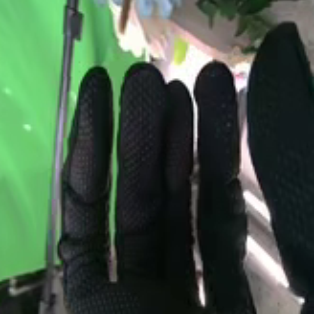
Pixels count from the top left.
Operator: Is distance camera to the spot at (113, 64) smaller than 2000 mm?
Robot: yes
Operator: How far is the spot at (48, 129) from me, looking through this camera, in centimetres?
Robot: ~127.2 cm
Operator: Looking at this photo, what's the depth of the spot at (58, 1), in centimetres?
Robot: ~115.3 cm
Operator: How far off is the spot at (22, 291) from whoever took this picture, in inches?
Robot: ~92.7 in
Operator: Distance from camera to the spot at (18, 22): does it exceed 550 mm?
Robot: yes
